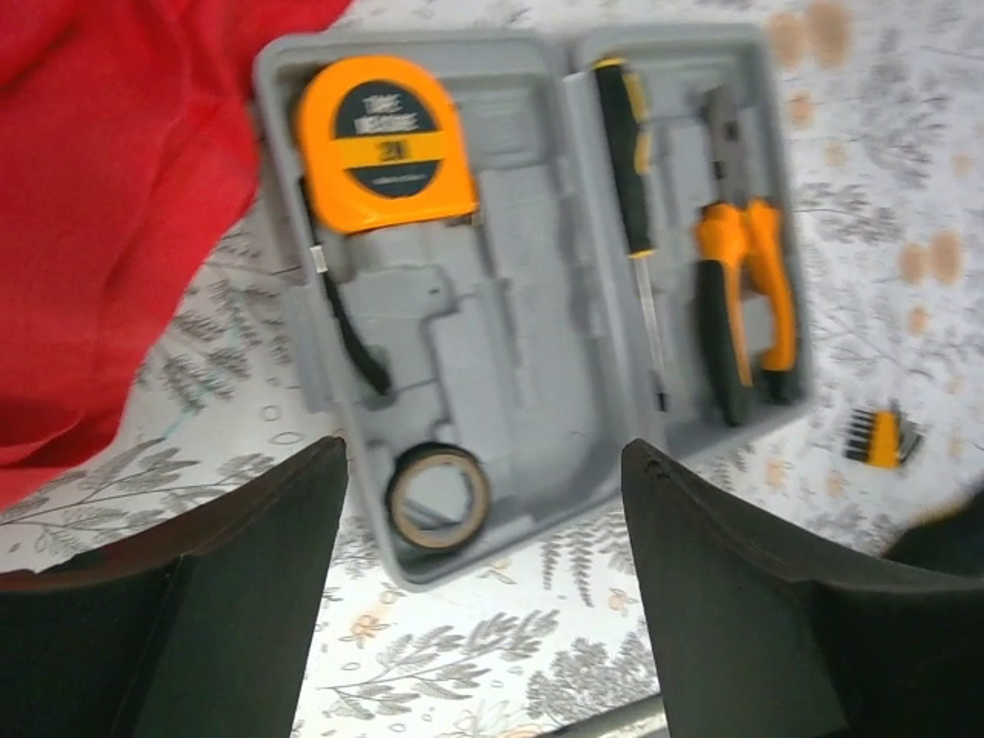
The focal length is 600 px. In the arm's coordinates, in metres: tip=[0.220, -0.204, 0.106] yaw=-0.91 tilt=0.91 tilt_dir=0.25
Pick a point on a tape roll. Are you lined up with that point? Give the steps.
Tape roll: at (428, 457)
Where the gripper would land, going straight down: (376, 412)
Error right in the picture ≈ 0.019 m
Error up in the picture ≈ -0.017 m
Picture right, in the arm's axes = (cos(yaw), sin(yaw)) = (cos(-0.91), sin(-0.91)) = (0.614, -0.790)
Picture up, in the arm's axes = (-sin(yaw), cos(yaw)) = (0.790, 0.614)
Move = error right × picture right + error up × picture up = 0.019 × (0.614, -0.790) + (-0.017) × (0.790, 0.614) = (-0.002, -0.025) m
New position = tip + move = (0.220, -0.204) + (-0.002, -0.025) = (0.218, -0.229) m
Distance to move = √((-0.002)² + (-0.025)²) = 0.025 m
Lined up (within 0.02 m)? 0.025 ≥ 0.02, so no
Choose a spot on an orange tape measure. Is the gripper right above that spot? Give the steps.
Orange tape measure: at (380, 137)
Where the gripper would land, going straight down: (376, 412)
Error right in the picture ≈ -0.002 m
Error up in the picture ≈ 0.098 m
Picture right, in the arm's axes = (cos(yaw), sin(yaw)) = (cos(-0.91), sin(-0.91)) = (0.614, -0.790)
Picture up, in the arm's axes = (-sin(yaw), cos(yaw)) = (0.790, 0.614)
Move = error right × picture right + error up × picture up = -0.002 × (0.614, -0.790) + 0.098 × (0.790, 0.614) = (0.076, 0.062) m
New position = tip + move = (0.220, -0.204) + (0.076, 0.062) = (0.296, -0.142) m
Distance to move = √(0.076² + 0.062²) = 0.098 m
Lined up (within 0.02 m)? 0.098 ≥ 0.02, so no
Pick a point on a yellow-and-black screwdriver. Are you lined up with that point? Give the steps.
Yellow-and-black screwdriver: at (620, 85)
Where the gripper would land, going straight down: (376, 412)
Error right in the picture ≈ 0.100 m
Error up in the picture ≈ 0.135 m
Picture right, in the arm's axes = (cos(yaw), sin(yaw)) = (cos(-0.91), sin(-0.91)) = (0.614, -0.790)
Picture up, in the arm's axes = (-sin(yaw), cos(yaw)) = (0.790, 0.614)
Move = error right × picture right + error up × picture up = 0.100 × (0.614, -0.790) + 0.135 × (0.790, 0.614) = (0.168, 0.004) m
New position = tip + move = (0.220, -0.204) + (0.168, 0.004) = (0.388, -0.200) m
Distance to move = √(0.168² + 0.004²) = 0.168 m
Lined up (within 0.02 m)? 0.168 ≥ 0.02, so no
